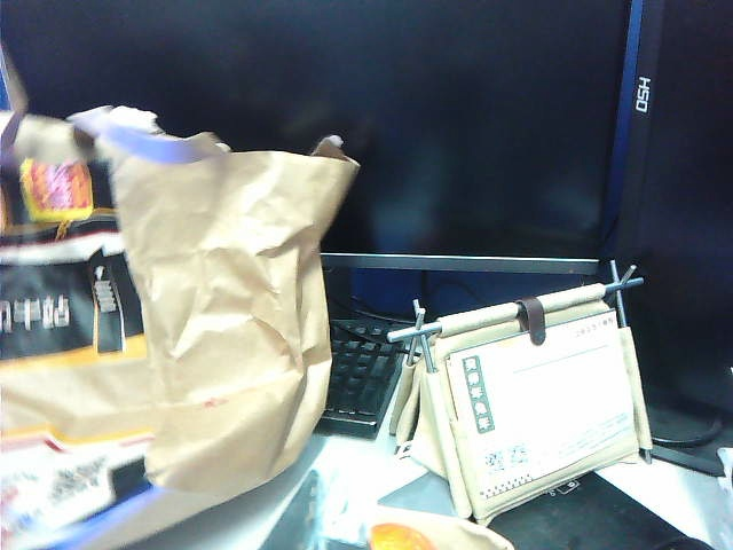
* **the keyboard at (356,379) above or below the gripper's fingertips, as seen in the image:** above
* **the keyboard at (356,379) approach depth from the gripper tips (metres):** 0.34
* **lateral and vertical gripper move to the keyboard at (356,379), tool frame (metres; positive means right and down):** (-0.01, 0.29)
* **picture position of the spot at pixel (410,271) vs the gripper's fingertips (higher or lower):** higher
